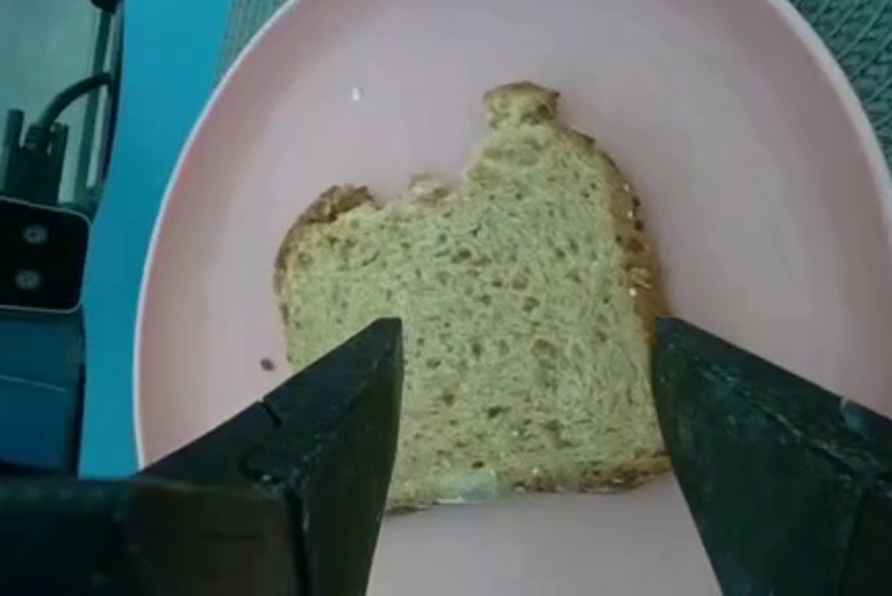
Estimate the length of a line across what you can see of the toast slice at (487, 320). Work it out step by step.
Physical span ≈ 8.3 cm
Endpoints: (409, 191), (590, 489)
Apparent span = √((590 − 409)² + (489 − 191)²) = 349 px
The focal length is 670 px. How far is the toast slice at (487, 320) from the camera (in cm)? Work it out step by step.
Depth = focal length × physical span ÷ apparent span = 670 × 8.3 ÷ 349 = 15.9 cm
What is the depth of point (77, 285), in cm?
27.4
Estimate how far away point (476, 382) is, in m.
0.150
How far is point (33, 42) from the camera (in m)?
2.395
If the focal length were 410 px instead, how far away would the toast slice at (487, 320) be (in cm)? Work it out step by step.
Depth = focal length × physical span ÷ apparent span = 410 × 8.3 ÷ 349 = 9.8 cm
